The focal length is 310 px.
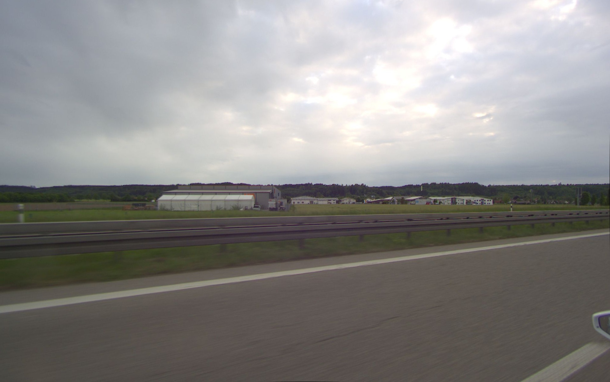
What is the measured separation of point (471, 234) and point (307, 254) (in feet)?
22.6

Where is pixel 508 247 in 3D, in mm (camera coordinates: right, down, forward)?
(6047, 1548, 9386)

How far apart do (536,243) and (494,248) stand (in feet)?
7.69

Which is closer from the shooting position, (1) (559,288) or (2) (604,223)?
(1) (559,288)

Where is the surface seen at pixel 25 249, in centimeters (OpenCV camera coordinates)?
(-452, 87, 501)

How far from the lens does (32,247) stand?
5.06 meters

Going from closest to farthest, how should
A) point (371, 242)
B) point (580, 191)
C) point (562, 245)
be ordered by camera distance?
point (371, 242) < point (562, 245) < point (580, 191)

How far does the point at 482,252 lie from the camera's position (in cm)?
843

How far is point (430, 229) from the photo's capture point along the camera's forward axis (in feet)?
32.8

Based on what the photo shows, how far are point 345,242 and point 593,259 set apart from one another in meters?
6.05

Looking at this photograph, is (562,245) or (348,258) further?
(562,245)

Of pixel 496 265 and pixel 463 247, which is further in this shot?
pixel 463 247

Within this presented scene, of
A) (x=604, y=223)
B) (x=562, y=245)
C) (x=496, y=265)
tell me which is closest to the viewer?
(x=496, y=265)

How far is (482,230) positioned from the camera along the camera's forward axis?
1235 cm

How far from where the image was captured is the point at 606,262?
7.34 metres

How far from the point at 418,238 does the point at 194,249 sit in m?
6.78

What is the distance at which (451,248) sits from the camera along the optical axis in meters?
9.02

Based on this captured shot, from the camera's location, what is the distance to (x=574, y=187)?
2265 inches

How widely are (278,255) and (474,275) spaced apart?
4.03 meters

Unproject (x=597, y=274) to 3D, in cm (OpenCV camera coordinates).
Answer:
(578, 156, 623)

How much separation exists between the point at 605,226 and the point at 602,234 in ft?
15.7

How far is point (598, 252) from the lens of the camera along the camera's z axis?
8.72 metres

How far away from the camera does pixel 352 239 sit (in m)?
9.60
